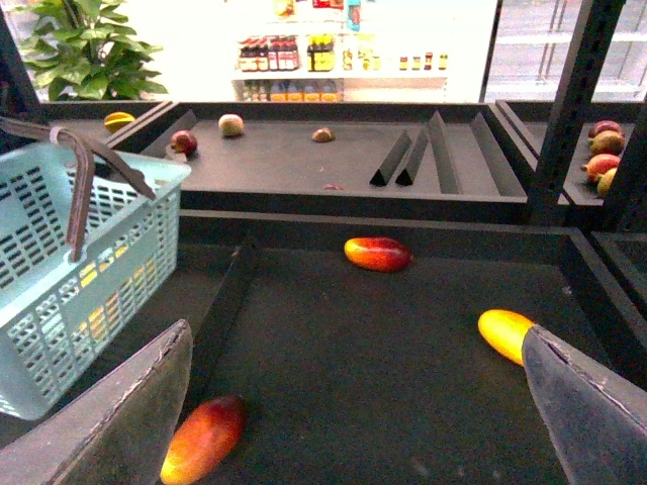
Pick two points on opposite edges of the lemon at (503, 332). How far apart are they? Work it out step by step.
Physical span ≈ 6.6 cm
Edge pixels: (498, 351), (509, 310)
Span in pixels = √((509 - 498)² + (351 - 310)²) = 42 px
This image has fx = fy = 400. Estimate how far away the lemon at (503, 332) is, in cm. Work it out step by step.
Depth = focal length · physical span / span in pixels = 400 · 6.6 / 42 = 62.9 cm
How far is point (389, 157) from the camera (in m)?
1.173
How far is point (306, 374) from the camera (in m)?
0.578
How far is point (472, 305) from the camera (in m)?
0.684
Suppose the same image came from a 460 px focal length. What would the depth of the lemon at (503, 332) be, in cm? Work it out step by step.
Depth = focal length · physical span / span in pixels = 460 · 6.6 / 42 = 72.3 cm
